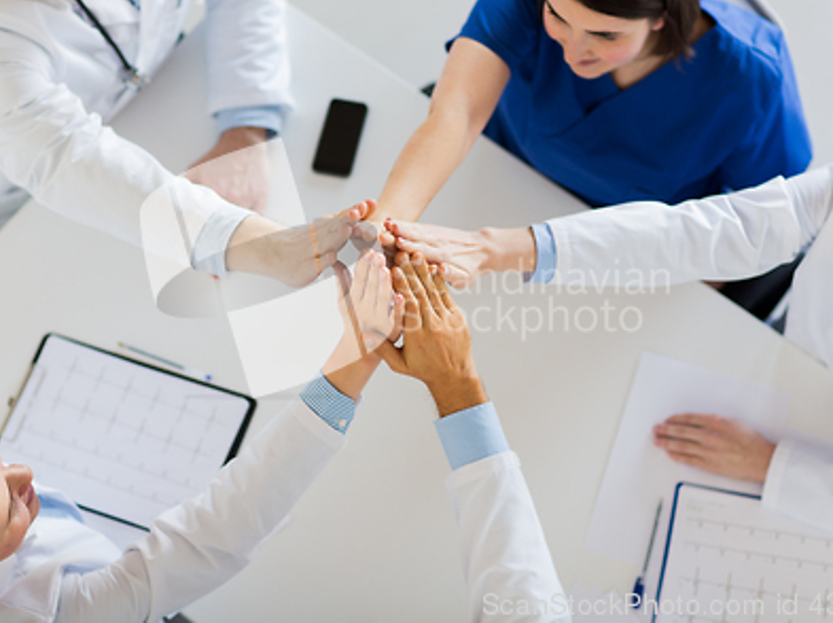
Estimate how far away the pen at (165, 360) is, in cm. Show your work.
Edge pixels: (118, 344), (211, 379)
True size parallel to the image plane ~ 14.6 cm
Size in pixels = sqrt((211 - 118)**2 + (379 - 344)**2) = 99 px
Focal length ~ 740 px
Distance = focal length * true size / size in pixels = 740 * 14.6 / 99 = 109.1 cm
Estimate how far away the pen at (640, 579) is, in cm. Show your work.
Edge pixels: (658, 504), (636, 610)
True size parallel to the image plane ~ 14.1 cm
Size in pixels = sqrt((658 - 636)**2 + (610 - 504)**2) = 108 px
Distance = focal length * true size / size in pixels = 740 * 14.1 / 108 = 96.6 cm
